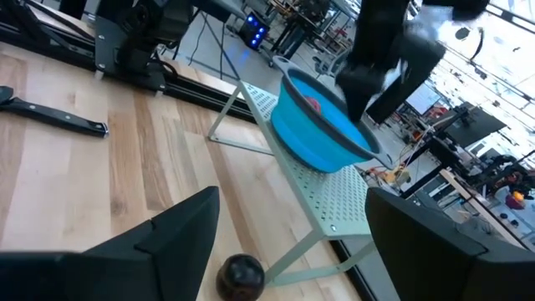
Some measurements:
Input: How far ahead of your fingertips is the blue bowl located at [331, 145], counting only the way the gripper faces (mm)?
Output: Something like 240 millimeters.
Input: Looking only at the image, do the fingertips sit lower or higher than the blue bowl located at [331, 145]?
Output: The fingertips are lower in the image.
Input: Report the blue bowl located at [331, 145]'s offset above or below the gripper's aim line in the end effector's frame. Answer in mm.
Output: Go 59 millimeters down.
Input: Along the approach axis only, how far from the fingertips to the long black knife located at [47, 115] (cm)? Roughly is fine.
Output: About 24 centimeters.
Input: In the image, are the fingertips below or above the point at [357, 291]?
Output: The fingertips appear above the point at [357, 291] in the image.
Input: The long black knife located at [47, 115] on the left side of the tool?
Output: yes
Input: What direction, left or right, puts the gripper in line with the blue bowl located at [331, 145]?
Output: Pretty sure it's right.
